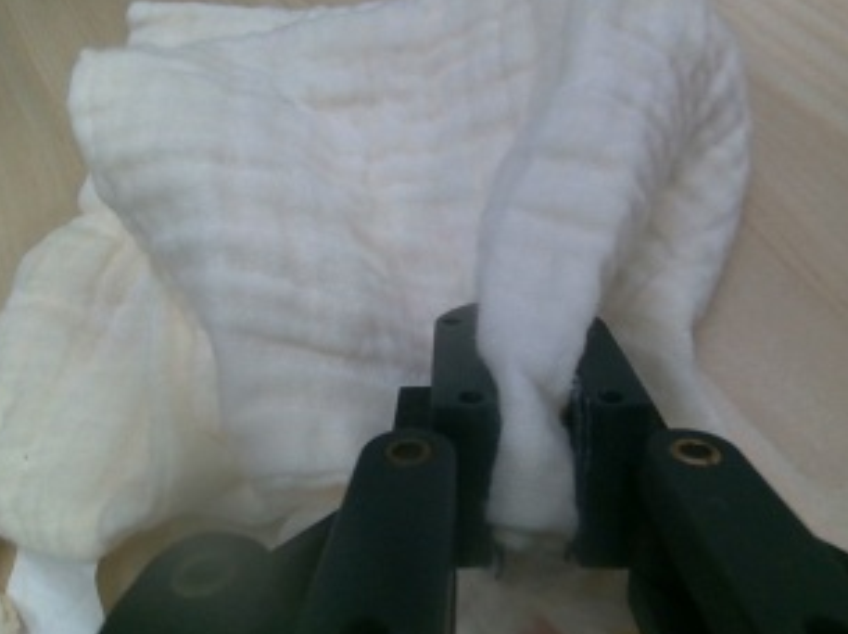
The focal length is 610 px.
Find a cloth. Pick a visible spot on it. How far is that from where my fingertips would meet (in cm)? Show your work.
Where the fingertips would meet: at (508, 354), depth ~ 11.2 cm
Cloth: at (373, 162), depth ~ 12.8 cm
Ahead = object depth - fingertip depth = 12.8 - 11.2 = 1.6 cm
Right of the fingertips ~ -2.7 cm
Down from the fingertips ~ -4.0 cm
Straight-line distance = sqrt(ahead**2 + right**2 + down**2) = sqrt(1.6**2 + (-2.7)**2 + (-4.0)**2) = 5.1 cm
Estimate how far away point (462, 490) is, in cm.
7.5
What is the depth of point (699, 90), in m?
0.109
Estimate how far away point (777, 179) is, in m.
0.123
